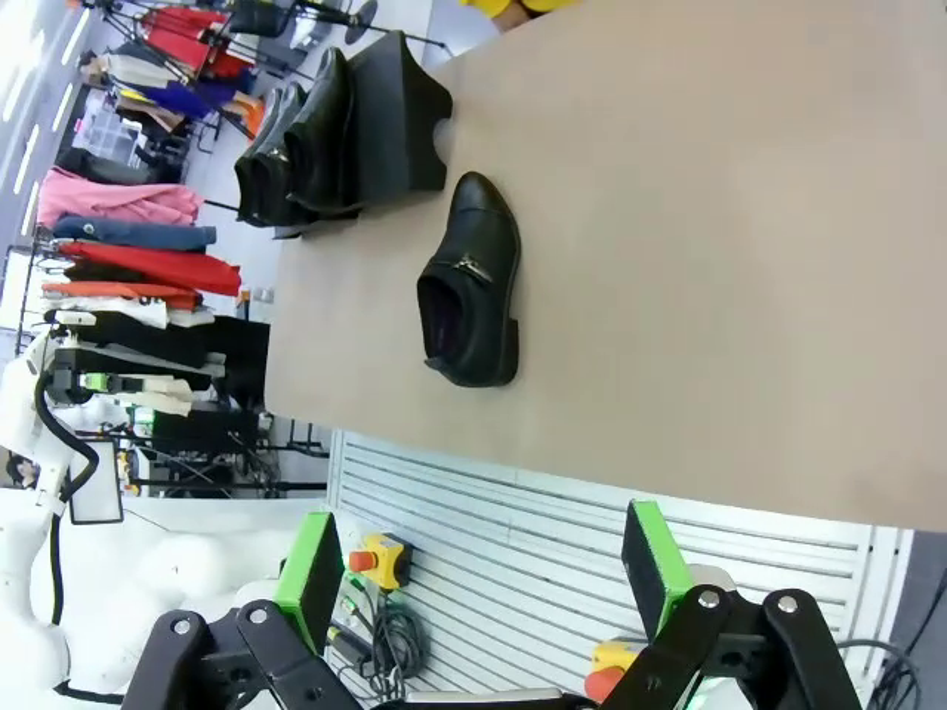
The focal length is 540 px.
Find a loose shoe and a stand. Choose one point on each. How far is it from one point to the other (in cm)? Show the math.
Loose shoe: pixel (471, 283), depth ≈ 56.3 cm
Stand: pixel (401, 111), depth ≈ 68.2 cm
Gap in the image plane ≈ 28.0 cm
Depth gap = 68.2 - 56.3 = 11.9 cm
Straight-line distance = sqrt(gap in the image plane^2 + depth gap^2) = sqrt(28.0^2 + 11.9^2) = 30.4 cm
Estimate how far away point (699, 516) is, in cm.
56.5
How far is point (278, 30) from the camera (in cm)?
311.8
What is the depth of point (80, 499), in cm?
89.0
